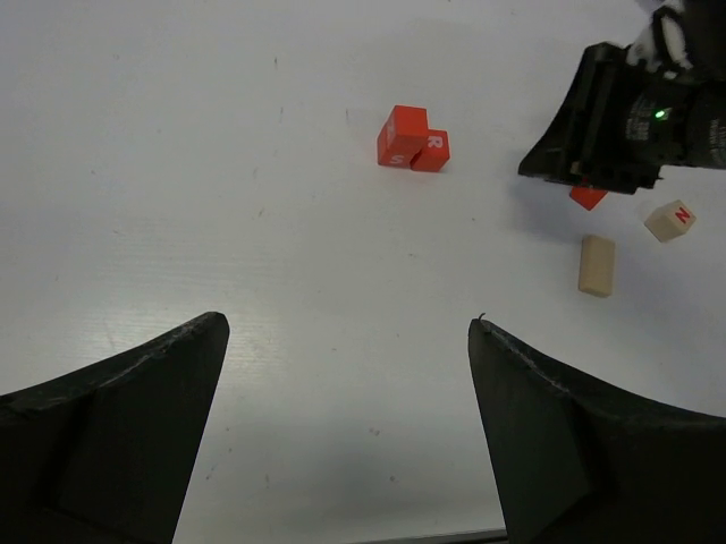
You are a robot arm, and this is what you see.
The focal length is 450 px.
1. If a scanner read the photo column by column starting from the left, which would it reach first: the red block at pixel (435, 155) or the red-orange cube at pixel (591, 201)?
the red block
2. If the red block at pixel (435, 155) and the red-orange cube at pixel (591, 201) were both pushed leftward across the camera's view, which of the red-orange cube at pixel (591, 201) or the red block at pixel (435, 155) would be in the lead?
the red block
